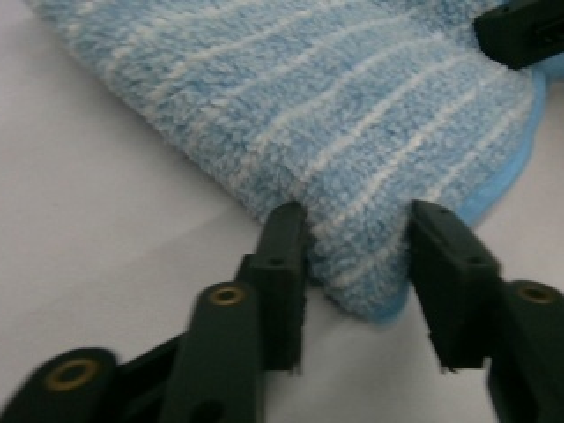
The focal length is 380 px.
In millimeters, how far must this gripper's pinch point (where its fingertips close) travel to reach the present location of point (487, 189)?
48

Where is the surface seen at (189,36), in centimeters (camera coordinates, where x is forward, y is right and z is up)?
(11.0, -2.6, 4.9)

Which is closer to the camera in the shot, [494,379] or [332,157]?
[494,379]

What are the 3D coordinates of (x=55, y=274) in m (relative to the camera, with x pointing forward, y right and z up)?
(0.108, -0.060, -0.017)

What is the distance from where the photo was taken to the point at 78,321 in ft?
0.34

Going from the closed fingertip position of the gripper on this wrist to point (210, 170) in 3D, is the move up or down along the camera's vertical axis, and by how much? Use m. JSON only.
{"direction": "up", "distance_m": 0.018}

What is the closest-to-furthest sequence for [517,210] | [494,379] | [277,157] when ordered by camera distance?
[494,379] < [277,157] < [517,210]

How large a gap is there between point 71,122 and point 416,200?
108 mm

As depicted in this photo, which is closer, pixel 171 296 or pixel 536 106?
pixel 171 296

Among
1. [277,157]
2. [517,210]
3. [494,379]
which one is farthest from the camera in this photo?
[517,210]

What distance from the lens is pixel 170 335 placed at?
4.09 inches

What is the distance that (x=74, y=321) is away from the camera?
103mm

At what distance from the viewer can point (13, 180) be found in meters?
0.11

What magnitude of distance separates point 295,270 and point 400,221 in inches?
1.47

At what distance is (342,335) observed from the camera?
10.7 centimetres

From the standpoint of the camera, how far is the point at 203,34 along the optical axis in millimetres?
113

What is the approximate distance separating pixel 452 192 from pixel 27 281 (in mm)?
116

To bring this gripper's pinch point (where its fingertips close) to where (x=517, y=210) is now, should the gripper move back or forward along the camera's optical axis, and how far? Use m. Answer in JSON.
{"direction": "forward", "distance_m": 0.021}

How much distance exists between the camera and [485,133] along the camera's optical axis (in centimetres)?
12.6

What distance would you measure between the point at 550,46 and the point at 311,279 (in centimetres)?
14.8

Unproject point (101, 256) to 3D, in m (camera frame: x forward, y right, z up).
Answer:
(0.111, -0.050, -0.012)

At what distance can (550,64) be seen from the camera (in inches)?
6.63

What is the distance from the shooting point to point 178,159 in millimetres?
127

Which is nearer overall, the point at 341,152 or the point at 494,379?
the point at 494,379

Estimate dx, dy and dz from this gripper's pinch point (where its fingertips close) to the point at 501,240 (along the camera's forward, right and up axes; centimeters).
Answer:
(1.4, 5.5, -0.3)

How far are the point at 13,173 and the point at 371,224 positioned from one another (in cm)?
10.1

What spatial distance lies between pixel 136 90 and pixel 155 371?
0.230 ft
